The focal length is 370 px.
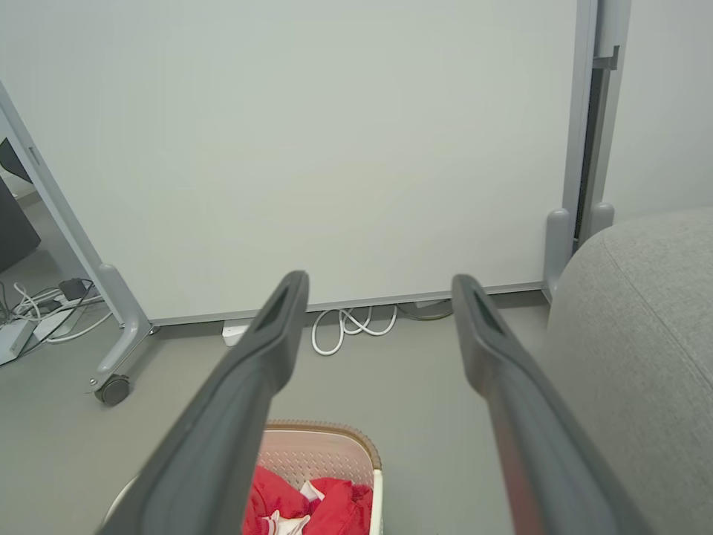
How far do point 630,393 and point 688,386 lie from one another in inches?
1.95

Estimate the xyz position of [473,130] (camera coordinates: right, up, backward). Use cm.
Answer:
(19.3, 22.7, -58.3)

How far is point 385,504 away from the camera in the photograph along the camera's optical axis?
1.658 ft

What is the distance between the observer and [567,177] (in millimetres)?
604

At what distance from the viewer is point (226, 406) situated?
0.067 m

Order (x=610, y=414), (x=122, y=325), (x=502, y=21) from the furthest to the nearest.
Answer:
(x=122, y=325) → (x=502, y=21) → (x=610, y=414)

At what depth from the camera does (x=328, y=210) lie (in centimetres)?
69.0

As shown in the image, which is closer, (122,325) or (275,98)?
(275,98)

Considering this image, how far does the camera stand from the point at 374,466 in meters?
0.398

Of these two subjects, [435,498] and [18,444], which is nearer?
[435,498]

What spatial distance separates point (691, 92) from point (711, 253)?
0.406 meters

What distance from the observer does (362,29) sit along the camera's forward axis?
0.528 meters

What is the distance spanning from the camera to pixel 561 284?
16.97 inches

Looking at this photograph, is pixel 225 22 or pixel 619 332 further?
pixel 225 22

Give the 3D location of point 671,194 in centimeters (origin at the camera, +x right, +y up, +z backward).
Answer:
(56.4, 13.1, -59.4)

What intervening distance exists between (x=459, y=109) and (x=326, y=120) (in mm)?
218

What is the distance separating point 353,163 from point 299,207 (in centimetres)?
13.7

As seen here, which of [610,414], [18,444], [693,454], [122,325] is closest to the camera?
[693,454]

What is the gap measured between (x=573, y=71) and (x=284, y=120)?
46.2cm

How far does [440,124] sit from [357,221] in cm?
22.9

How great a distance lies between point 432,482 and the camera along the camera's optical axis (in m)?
0.517

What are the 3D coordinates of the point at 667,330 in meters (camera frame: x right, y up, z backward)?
(0.236, -0.048, -0.253)

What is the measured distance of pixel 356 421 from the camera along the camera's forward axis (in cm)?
63.1
